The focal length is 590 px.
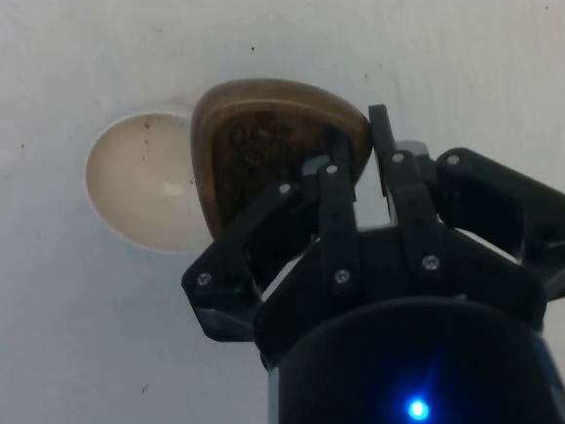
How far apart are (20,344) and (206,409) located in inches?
7.96

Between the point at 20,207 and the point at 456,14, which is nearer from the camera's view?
the point at 456,14

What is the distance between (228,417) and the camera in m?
0.65

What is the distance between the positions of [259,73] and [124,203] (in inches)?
5.62

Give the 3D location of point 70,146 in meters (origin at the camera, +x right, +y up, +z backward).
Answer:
(-0.166, 0.051, -0.470)

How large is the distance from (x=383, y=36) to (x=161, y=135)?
17.9 cm

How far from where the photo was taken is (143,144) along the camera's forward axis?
0.46 m

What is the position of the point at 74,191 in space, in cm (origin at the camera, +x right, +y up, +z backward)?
(-17.1, 1.7, -49.3)

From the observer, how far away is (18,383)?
0.63 meters

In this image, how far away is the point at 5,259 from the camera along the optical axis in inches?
21.04

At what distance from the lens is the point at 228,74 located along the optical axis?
1.426 ft

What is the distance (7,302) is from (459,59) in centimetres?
45.1

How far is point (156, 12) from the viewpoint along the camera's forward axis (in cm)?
41.1

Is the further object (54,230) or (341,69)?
(54,230)

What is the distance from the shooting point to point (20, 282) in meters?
0.55

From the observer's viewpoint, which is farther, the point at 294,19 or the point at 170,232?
the point at 170,232

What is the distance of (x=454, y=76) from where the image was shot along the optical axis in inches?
17.00

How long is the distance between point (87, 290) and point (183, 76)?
23.4 centimetres

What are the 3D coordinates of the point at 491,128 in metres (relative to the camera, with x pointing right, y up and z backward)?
(0.157, 0.063, -0.453)

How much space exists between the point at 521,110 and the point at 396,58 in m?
0.10

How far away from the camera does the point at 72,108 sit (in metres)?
0.45
